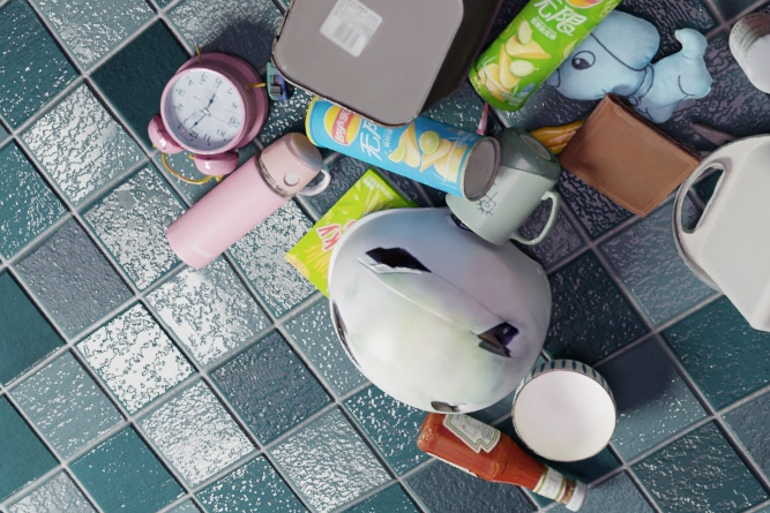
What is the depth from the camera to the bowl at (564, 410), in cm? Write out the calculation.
Edge pixels: (511, 410), (617, 411)
Actual size across the line of sight ≈ 12.0 cm
Size in the image = √((617 − 511)² + (411 − 410)²) = 106 px
Focal length ≈ 1060 px
Distance from the camera = focal length × actual size / size in the image = 1060 × 12.0 / 106 = 120.0 cm
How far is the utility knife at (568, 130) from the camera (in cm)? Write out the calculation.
Edge pixels: (533, 136), (617, 99)
Actual size across the line of sight ≈ 10.0 cm
Size in the image = √((617 − 533)² + (136 − 99)²) = 92 px
Distance from the camera = focal length × actual size / size in the image = 1060 × 10.0 / 92 = 115.2 cm
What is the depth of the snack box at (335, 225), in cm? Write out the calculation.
Edge pixels: (393, 186), (303, 276)
Actual size across the line of sight ≈ 14.9 cm
Size in the image = √((393 − 303)² + (276 − 186)²) = 127 px
Distance from the camera = focal length × actual size / size in the image = 1060 × 14.9 / 127 = 124.4 cm
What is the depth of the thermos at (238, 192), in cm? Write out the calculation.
Edge pixels: (171, 248), (320, 151)
Actual size across the line of sight ≈ 20.6 cm
Size in the image = √((320 − 171)² + (248 − 151)²) = 178 px
Distance from the camera = focal length × actual size / size in the image = 1060 × 20.6 / 178 = 122.7 cm
